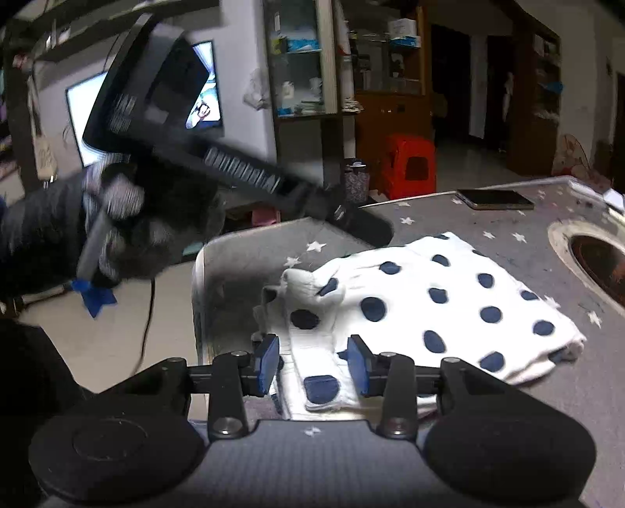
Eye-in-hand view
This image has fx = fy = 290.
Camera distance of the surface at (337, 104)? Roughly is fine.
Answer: 148 centimeters
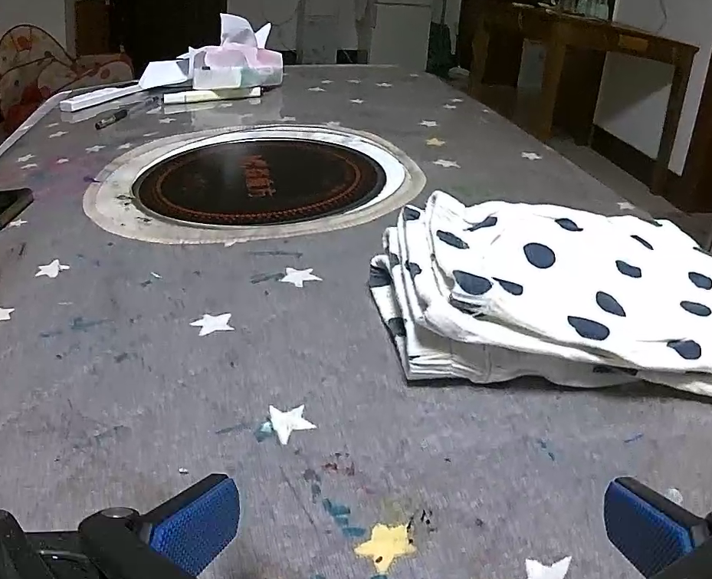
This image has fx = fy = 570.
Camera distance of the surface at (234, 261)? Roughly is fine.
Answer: 37 centimeters
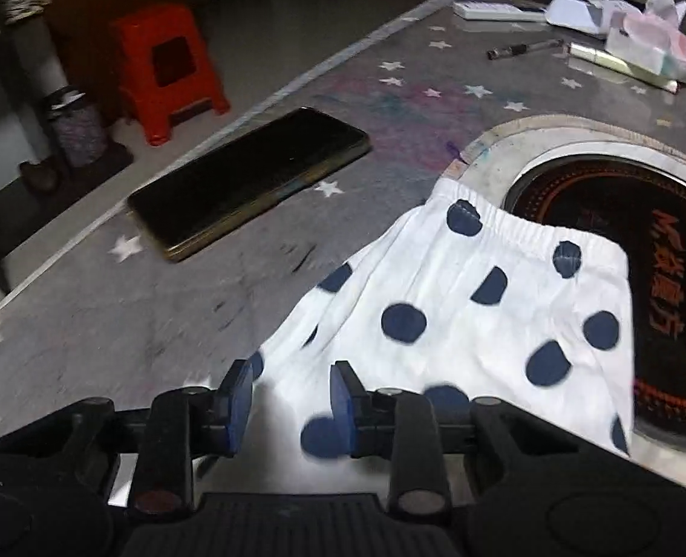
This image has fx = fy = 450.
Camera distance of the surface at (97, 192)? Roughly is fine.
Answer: 142 centimeters
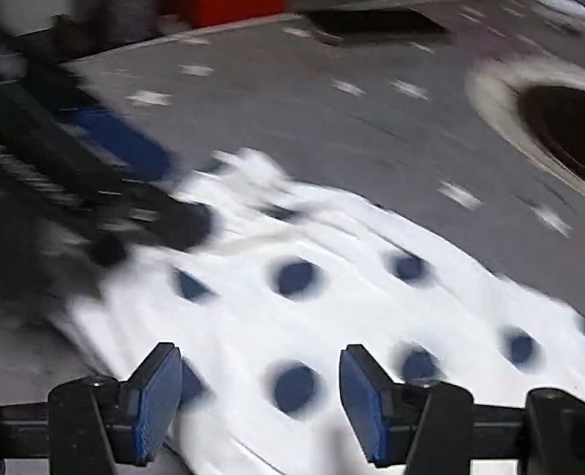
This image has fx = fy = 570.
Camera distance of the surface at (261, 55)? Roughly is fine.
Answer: 49 centimeters
